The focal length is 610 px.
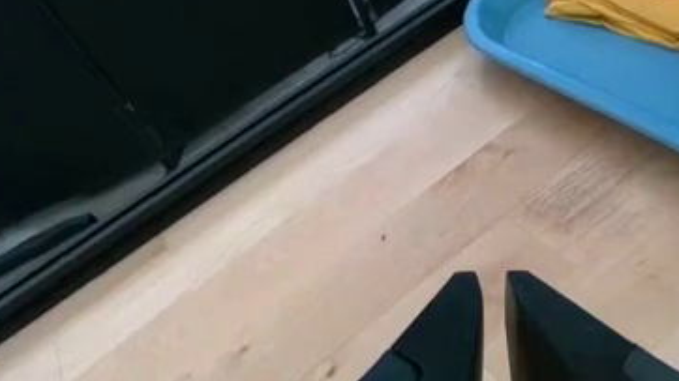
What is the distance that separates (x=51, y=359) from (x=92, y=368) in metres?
0.033

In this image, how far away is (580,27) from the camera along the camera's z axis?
35.1 cm

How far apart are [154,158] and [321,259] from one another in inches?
81.52

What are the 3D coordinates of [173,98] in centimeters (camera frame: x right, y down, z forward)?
(-55.7, -31.6, 218.1)

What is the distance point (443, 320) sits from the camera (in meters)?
0.083

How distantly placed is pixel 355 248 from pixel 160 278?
0.119 m

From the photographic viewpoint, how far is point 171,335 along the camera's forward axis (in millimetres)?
320

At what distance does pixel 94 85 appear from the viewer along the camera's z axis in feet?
6.775

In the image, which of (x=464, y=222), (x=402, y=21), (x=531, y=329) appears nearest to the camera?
(x=531, y=329)

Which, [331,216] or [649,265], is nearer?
[649,265]

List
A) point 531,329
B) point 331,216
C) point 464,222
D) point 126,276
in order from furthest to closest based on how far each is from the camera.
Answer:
point 126,276, point 331,216, point 464,222, point 531,329

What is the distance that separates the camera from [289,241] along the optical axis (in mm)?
331

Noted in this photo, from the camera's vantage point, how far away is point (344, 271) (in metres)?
0.298

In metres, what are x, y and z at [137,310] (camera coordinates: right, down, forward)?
(-0.106, 0.064, 0.344)

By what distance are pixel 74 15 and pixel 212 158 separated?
176.6 centimetres

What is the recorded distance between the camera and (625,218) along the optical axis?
0.812ft

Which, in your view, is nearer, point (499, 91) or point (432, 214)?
point (432, 214)

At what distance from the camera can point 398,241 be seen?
0.297m

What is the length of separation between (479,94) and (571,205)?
4.26 inches

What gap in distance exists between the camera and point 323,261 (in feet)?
1.017

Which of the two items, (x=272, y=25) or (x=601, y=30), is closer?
(x=601, y=30)

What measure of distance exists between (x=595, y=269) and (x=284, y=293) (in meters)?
0.149

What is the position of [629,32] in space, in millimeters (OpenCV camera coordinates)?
(164, -89, 323)
